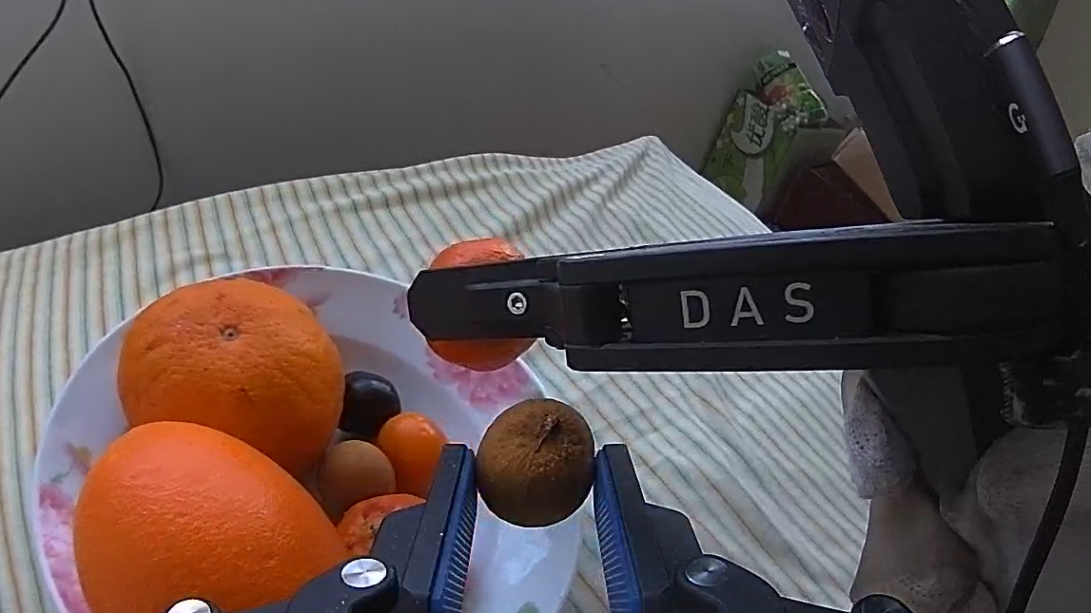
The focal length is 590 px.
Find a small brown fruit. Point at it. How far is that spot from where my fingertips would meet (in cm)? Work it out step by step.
Where the fingertips would meet: pixel (534, 463), depth ≈ 13.1 cm
Small brown fruit: pixel (538, 445), depth ≈ 11.2 cm
Ahead = object depth − fingertip depth = 11.2 − 13.1 = -1.9 cm
Right of the fingertips ≈ 0.1 cm
Down from the fingertips ≈ -0.9 cm
Straight-line distance = √(ahead² + right² + down²) = √((-1.9)² + 0.1² + (-0.9)²) = 2.1 cm
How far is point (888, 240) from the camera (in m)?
0.067
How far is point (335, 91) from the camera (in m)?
0.476
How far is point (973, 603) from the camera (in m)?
0.090
